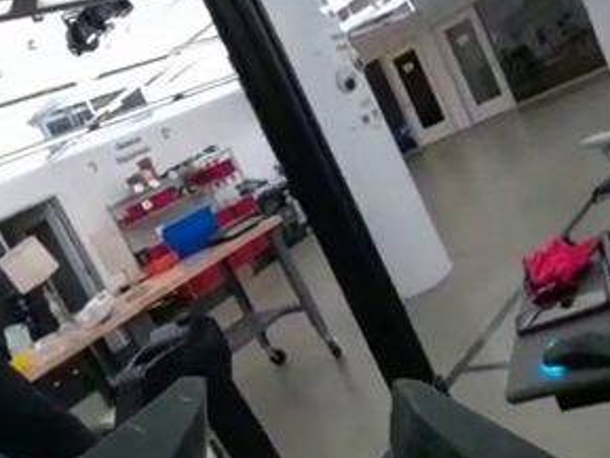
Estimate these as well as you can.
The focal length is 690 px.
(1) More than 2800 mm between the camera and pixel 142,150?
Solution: Yes
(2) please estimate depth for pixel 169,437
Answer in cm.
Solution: Approximately 7.9 cm
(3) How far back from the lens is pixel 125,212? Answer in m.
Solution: Approximately 5.034 m
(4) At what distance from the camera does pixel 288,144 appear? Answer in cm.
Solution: Approximately 58.4 cm
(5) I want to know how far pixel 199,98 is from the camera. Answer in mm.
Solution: Approximately 5435 mm
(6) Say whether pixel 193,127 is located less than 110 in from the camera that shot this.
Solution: No
